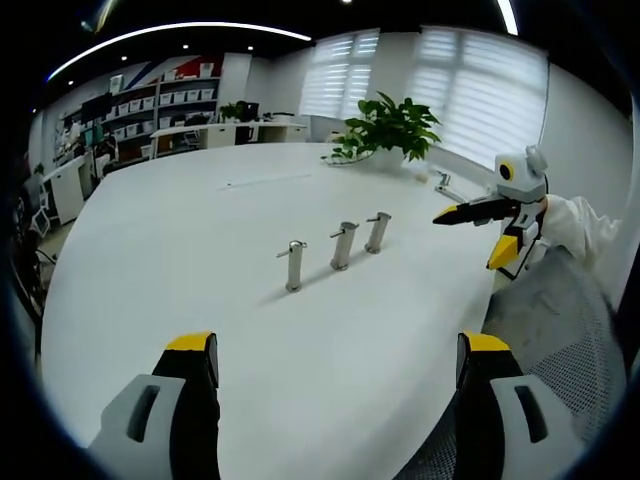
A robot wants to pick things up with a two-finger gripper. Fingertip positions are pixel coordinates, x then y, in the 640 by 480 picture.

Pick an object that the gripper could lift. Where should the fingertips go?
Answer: [[329, 240], [355, 253]]

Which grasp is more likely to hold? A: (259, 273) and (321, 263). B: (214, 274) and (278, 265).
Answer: A

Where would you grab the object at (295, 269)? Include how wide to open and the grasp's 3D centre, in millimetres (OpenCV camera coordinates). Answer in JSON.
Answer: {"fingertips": [[265, 269], [314, 263]], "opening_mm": 55, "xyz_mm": [-47, 24, 225]}

